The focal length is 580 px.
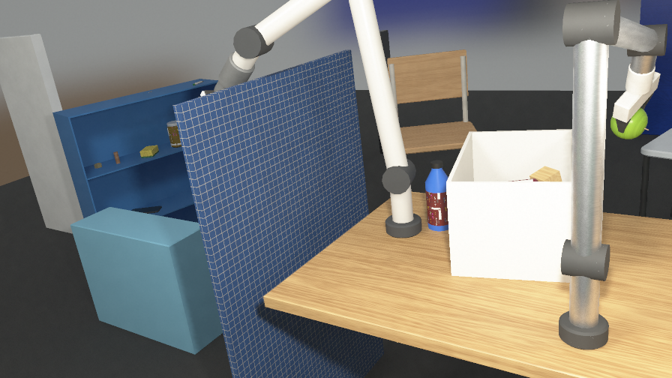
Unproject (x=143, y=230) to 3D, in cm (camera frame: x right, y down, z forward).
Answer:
(-74.4, 16.1, 225.4)

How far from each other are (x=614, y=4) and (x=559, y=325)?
545 millimetres

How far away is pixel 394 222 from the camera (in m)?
1.508

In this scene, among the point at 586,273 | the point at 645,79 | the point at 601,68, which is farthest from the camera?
the point at 645,79

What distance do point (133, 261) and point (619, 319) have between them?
176.3 centimetres

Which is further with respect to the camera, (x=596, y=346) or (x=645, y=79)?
(x=645, y=79)

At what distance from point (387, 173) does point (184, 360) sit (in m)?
1.263

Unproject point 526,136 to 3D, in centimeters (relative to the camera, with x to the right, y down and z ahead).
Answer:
(48.7, -13.3, 149.2)

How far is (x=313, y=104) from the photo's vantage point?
63.50 inches

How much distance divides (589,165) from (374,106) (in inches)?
24.26

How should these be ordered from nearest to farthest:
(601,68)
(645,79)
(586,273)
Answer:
(601,68) < (586,273) < (645,79)

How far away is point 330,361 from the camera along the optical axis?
1.815 m

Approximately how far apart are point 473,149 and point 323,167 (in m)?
0.425

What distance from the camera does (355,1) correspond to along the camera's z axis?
1326 millimetres

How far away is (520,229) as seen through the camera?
1198mm

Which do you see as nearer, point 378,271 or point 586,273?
point 586,273

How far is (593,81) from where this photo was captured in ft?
2.770

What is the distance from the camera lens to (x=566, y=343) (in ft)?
3.331

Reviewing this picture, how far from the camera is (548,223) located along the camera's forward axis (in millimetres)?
1173

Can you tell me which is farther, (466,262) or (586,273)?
(466,262)

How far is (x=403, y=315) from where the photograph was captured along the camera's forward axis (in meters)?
1.166

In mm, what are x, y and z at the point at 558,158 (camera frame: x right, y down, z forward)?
(567, -77, 1486)

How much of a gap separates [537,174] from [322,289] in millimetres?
570
